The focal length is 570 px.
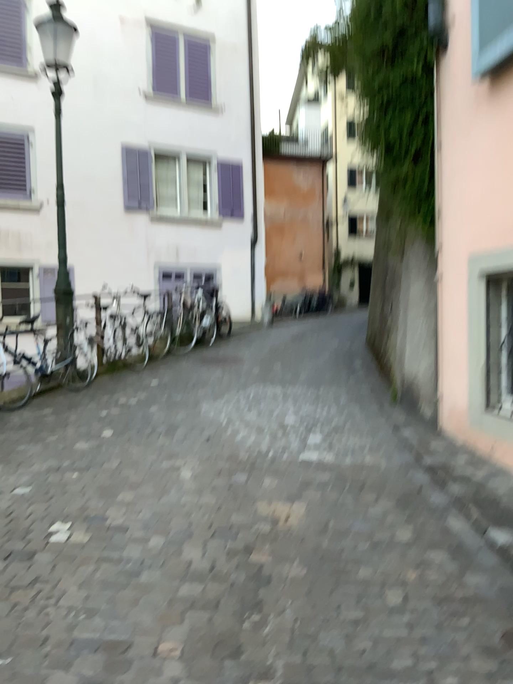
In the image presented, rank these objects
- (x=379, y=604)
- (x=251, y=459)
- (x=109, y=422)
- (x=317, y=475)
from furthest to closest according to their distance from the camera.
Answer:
(x=109, y=422)
(x=251, y=459)
(x=317, y=475)
(x=379, y=604)

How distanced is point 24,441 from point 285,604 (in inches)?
110

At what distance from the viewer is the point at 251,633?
2.09m

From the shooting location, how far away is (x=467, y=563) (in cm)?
262

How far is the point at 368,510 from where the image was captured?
3.18 metres

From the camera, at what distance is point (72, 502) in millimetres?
3203

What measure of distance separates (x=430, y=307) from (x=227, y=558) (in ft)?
9.39

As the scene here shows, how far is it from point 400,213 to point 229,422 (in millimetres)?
2259

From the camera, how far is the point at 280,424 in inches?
189

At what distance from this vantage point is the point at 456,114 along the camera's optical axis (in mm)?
3996

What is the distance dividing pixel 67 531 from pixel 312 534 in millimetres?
1227

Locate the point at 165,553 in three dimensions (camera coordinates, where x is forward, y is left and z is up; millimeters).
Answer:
(2650, 416, -1014)

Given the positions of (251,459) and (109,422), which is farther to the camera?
(109,422)

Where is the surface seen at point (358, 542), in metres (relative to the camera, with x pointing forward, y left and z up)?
(2.81, -0.50, -1.02)

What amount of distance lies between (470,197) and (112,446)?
3.09 meters

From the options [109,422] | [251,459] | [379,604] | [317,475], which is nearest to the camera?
[379,604]

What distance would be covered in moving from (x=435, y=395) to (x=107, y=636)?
3.19 metres

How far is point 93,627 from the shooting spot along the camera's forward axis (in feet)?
6.85

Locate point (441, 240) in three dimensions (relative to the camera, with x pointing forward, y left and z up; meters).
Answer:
(4.23, -1.37, 0.70)

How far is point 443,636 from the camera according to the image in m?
2.09

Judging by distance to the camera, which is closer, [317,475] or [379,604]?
[379,604]

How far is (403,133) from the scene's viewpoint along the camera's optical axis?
4684mm

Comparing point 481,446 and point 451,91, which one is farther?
point 451,91
